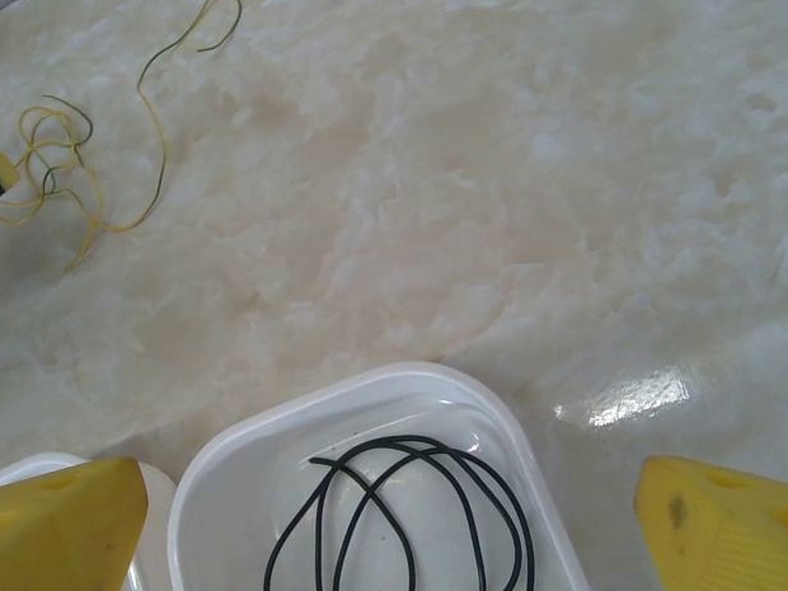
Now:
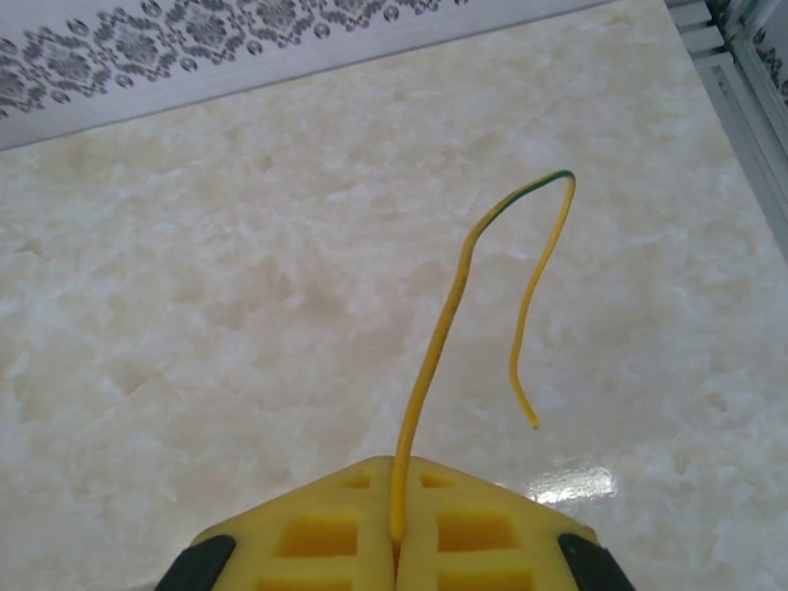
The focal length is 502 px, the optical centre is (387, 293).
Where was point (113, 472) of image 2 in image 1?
[78, 335]
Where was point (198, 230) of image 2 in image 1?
[132, 74]
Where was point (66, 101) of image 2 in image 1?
out of view
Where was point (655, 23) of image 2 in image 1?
out of view
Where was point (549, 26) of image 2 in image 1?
out of view
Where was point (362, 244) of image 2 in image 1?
[307, 40]
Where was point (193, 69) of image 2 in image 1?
out of view
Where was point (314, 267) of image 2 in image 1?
[258, 77]
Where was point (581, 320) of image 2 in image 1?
[573, 54]
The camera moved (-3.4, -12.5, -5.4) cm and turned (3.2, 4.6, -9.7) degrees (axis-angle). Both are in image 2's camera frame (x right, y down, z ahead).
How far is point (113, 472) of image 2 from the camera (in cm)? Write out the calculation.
Same point in image 1: (78, 335)
Lens distortion: small
Without the rotation = (78, 335) rotated by (-3.2, -4.6, 9.7) degrees = (13, 307)
Parallax in y = 307 - 472 = -165 px
Pixels from centre = 307 - 293 = 14 px
Depth = (focal length * move down - pixels from centre * move ahead) / parallax = (502 * (-12.5) - 14 * (-5.4)) / (-165) = (-6275 - (-75.6)) / (-165) = -6199.4 / (-165) = 37.6 cm
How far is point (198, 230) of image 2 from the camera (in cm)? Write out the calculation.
Same point in image 1: (132, 74)
Lens distortion: small
Without the rotation = (132, 74) rotated by (-3.2, -4.6, 9.7) degrees = (126, 55)
Parallax in y = 55 - 230 = -175 px
Pixels from centre = 55 - 293 = -238 px
Depth = (focal length * move down - pixels from centre * move ahead) / parallax = (502 * (-12.5) - (-238) * (-5.4)) / (-175) = (-6275 - 1285.2) / (-175) = -7560.2 / (-175) = 43.2 cm
